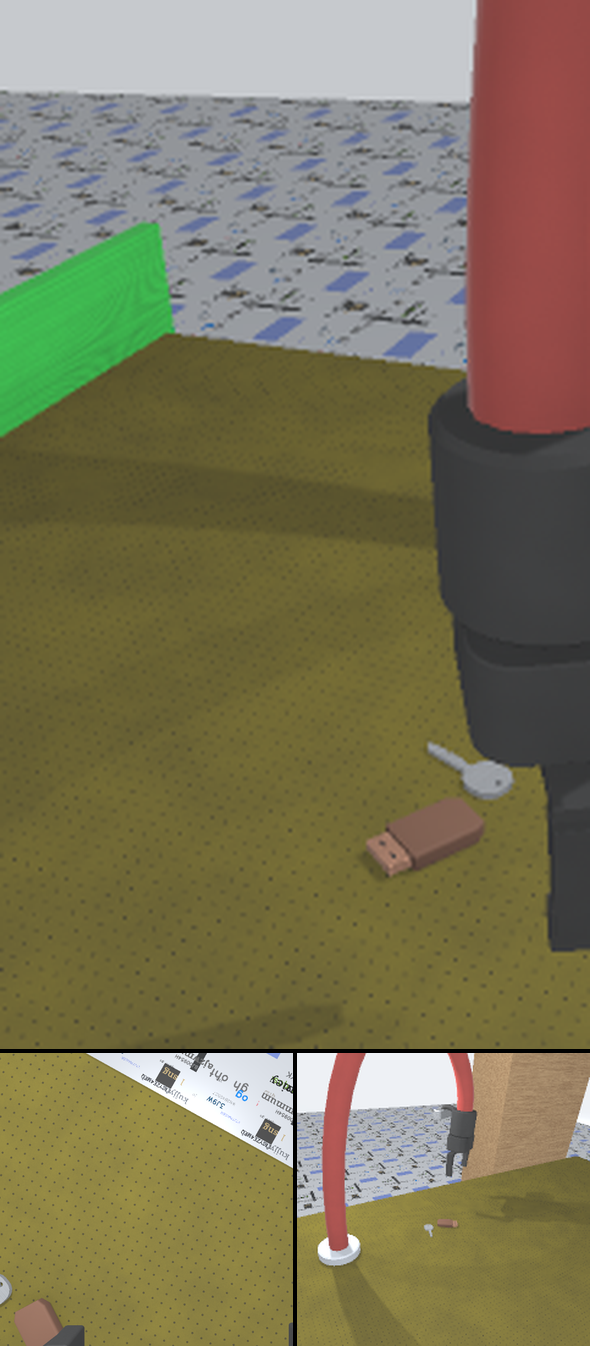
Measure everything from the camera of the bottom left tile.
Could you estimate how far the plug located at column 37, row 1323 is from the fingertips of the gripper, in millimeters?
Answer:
156 millimeters from the fingertips.
